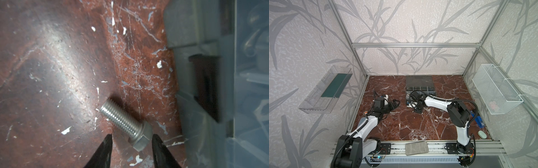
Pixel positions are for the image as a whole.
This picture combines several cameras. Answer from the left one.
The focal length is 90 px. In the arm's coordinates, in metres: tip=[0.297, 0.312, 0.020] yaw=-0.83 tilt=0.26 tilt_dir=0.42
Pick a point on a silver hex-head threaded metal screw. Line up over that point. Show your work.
Silver hex-head threaded metal screw: at (123, 120)
Where the gripper would land: (130, 138)
Error right in the picture ≈ -0.006 m
Error up in the picture ≈ 0.022 m
Picture right, in the arm's axes = (cos(yaw), sin(yaw)) = (cos(-0.83), sin(-0.83)) = (0.675, -0.738)
Picture up, in the arm's axes = (-sin(yaw), cos(yaw)) = (0.738, 0.675)
Move = error right * picture right + error up * picture up = -0.006 * (0.675, -0.738) + 0.022 * (0.738, 0.675) = (0.012, 0.019) m
Goal = tip + move = (0.297, 0.312) + (0.012, 0.019) = (0.309, 0.331) m
Length of the move = sqrt(0.012^2 + 0.019^2) = 0.022 m
Lined up before the move (within 0.02 m)? 0.022 >= 0.02, so no
